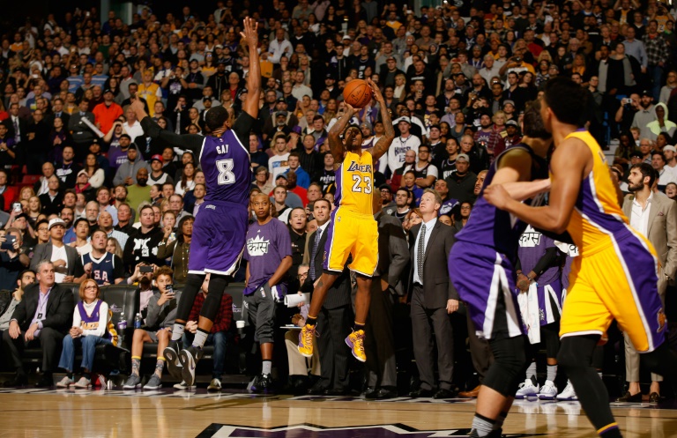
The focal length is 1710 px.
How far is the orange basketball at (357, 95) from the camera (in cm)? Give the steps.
Endpoints: (342, 93), (372, 93)
Actual size ~ 29.4 cm
Size in the image = 372 - 342 = 30 px
Depth = focal length * actual size / size in the image = 1710 * 29.4 / 30 = 1675.8 cm
